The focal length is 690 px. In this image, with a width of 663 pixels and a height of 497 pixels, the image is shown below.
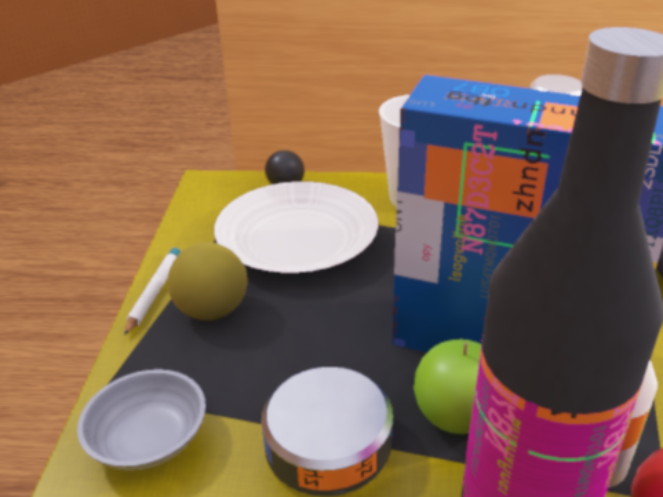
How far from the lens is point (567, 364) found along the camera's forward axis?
27.6cm

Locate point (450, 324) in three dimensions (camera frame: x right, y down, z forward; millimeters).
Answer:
(90, 57, 509)

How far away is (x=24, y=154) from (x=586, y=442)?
2.639 m

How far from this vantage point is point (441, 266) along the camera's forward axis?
482 millimetres

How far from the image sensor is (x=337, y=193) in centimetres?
69.6

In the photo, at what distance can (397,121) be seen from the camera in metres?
0.704

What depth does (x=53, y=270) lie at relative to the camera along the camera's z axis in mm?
2011

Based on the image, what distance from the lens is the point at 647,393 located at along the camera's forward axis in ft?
1.267

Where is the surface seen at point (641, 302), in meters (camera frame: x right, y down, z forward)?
(0.126, 0.022, 0.269)

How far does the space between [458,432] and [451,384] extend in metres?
0.040

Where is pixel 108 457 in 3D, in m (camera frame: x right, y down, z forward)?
(-0.142, 0.135, 0.454)

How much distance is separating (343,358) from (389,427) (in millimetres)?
104

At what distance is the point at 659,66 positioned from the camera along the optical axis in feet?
0.735

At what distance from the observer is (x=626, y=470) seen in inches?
16.85

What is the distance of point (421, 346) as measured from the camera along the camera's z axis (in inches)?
20.96
